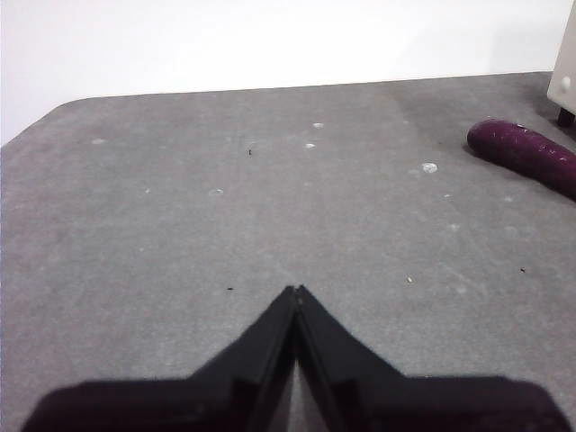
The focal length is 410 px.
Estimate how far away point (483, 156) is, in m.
0.460
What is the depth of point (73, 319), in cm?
28.3
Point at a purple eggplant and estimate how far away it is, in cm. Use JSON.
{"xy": [505, 143], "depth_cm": 42.5}
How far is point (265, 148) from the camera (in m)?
0.507
